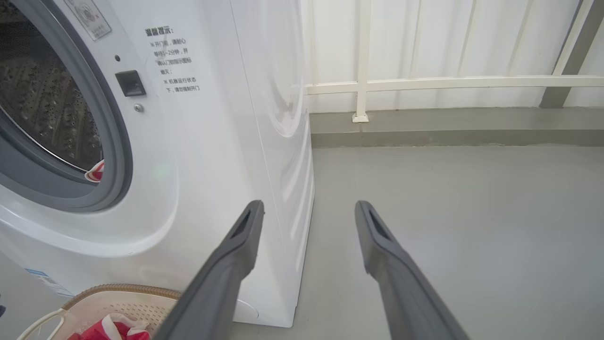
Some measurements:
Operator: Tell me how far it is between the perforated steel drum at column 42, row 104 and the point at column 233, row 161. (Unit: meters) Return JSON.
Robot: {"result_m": 0.599}
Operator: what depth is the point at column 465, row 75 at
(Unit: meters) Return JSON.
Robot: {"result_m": 1.003}
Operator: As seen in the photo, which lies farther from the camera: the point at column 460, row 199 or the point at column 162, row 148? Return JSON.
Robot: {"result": "point at column 460, row 199"}
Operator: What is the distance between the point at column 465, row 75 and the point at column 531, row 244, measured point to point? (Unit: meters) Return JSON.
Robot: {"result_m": 0.792}
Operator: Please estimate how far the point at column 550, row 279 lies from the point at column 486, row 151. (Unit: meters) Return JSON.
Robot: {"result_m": 0.616}
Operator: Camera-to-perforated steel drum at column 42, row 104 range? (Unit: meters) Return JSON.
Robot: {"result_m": 0.488}
